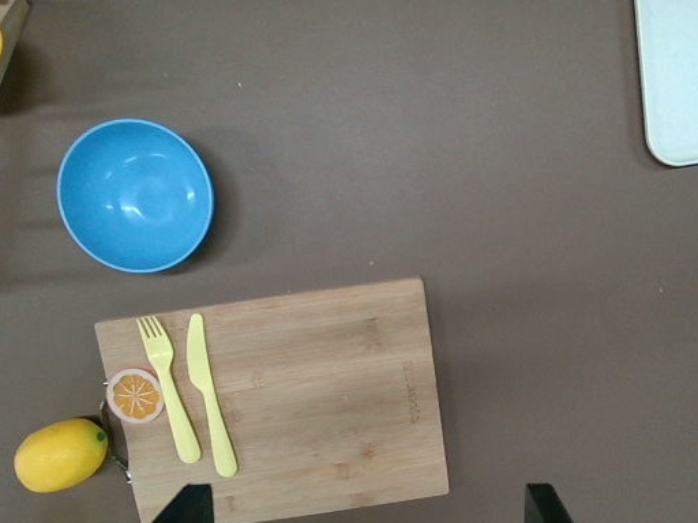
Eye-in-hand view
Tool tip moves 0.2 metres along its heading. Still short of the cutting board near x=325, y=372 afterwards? Yes.
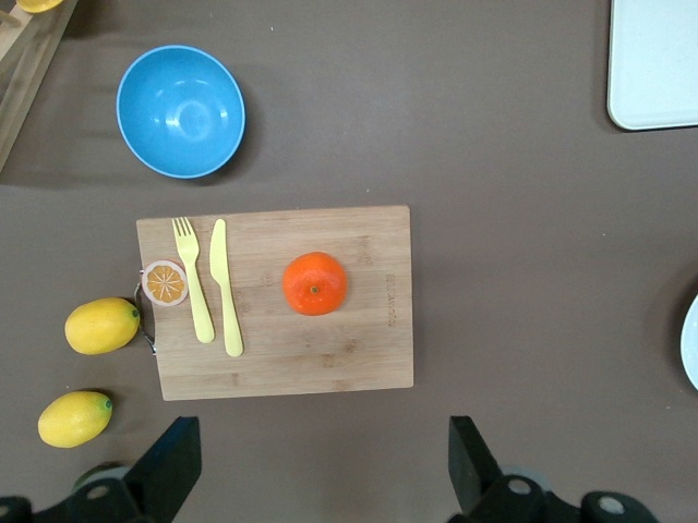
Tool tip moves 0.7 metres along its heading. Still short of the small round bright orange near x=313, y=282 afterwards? No.
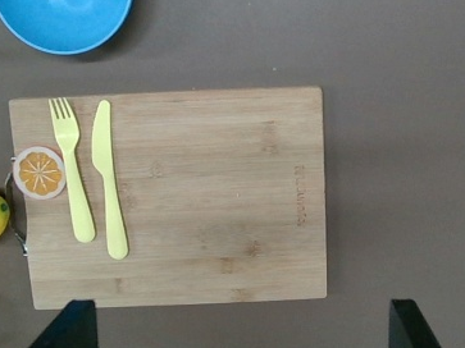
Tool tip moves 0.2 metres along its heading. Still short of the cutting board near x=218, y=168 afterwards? Yes.
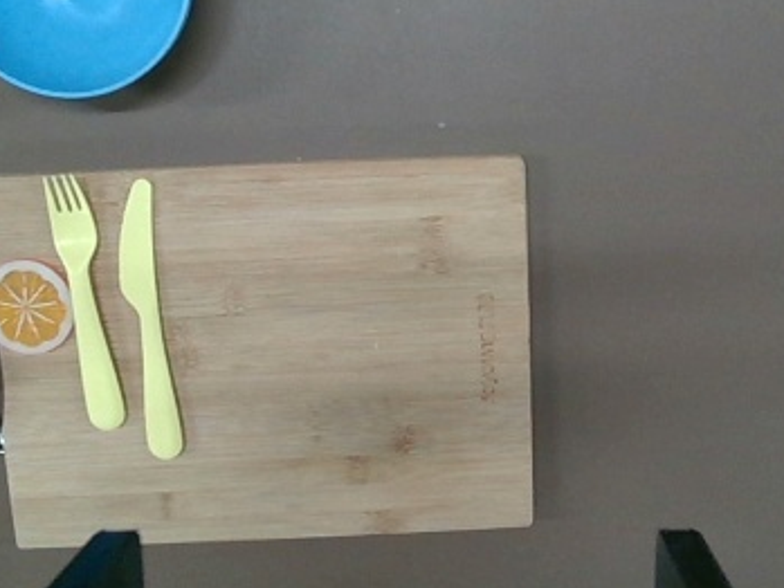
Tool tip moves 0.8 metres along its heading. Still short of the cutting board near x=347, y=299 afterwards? No.
